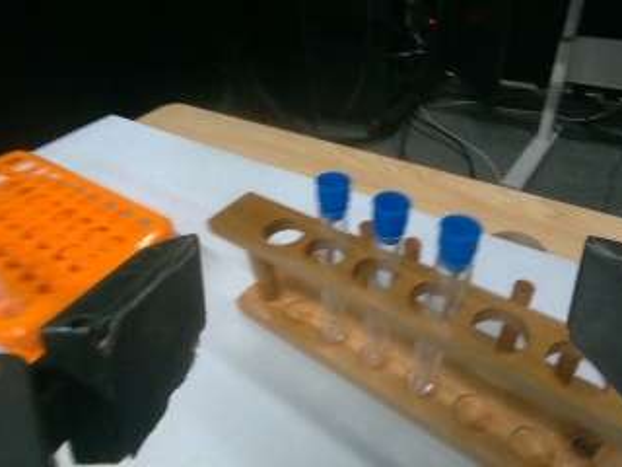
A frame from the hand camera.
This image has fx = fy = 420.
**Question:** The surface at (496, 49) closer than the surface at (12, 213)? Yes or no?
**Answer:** No

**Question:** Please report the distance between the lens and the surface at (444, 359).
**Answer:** 23.6 cm

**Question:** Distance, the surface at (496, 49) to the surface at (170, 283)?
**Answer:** 164.2 cm

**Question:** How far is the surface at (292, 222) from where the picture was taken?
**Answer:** 24.0 cm

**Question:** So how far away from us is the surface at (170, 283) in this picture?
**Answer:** 7.5 cm

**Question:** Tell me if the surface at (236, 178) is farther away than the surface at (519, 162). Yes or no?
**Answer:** No

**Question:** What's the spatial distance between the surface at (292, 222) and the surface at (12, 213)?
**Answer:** 25.5 cm

